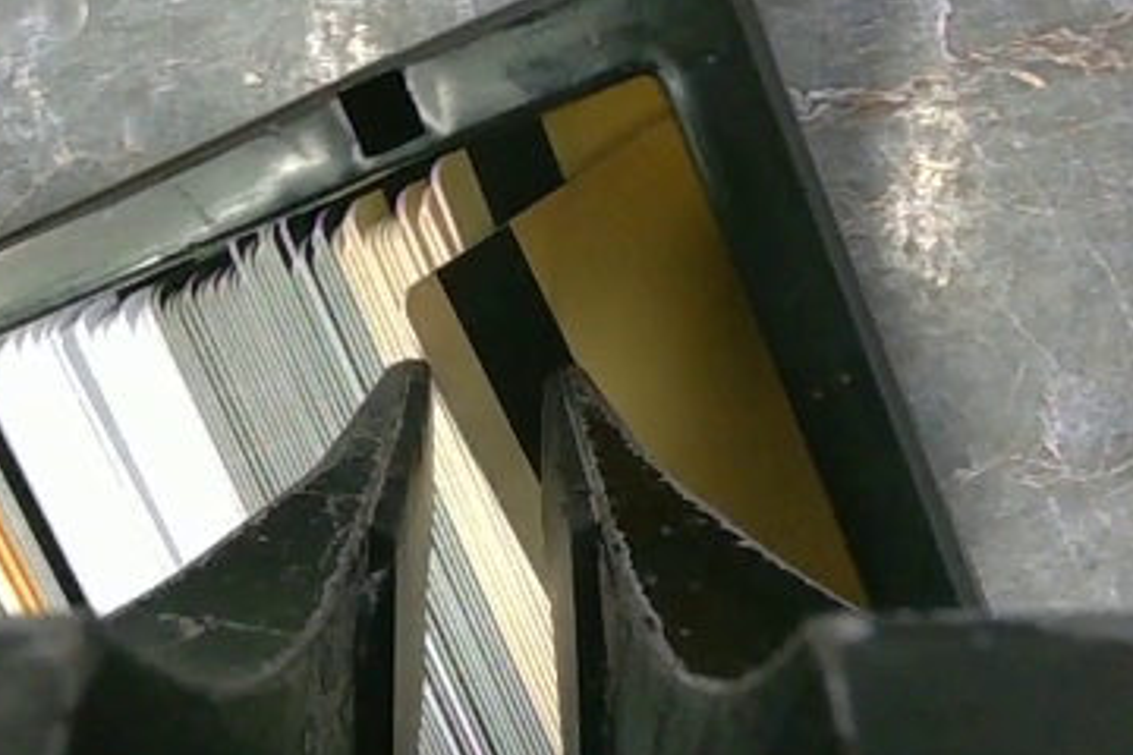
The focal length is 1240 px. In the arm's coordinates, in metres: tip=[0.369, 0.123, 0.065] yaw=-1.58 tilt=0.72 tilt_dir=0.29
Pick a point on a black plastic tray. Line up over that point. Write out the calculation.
Black plastic tray: pixel (665, 14)
Going straight down, the gripper lands at: (483, 392)
Error right in the image ≈ 0.025 m
Error up in the image ≈ 0.045 m
Image right, in the arm's axes = (cos(yaw), sin(yaw)) = (cos(-1.58), sin(-1.58)) = (-0.009, -1.000)
Image up, in the arm's axes = (-sin(yaw), cos(yaw)) = (1.000, -0.009)
Move = error right * image right + error up * image up = 0.025 * (-0.009, -1.000) + 0.045 * (1.000, -0.009) = (0.045, -0.025) m
New position = tip + move = (0.369, 0.123) + (0.045, -0.025) = (0.414, 0.098) m
Distance to move = sqrt(0.045^2 + (-0.025)^2) = 0.051 m
Lined up before moving (within 0.02 m)? 0.051 >= 0.02, so no
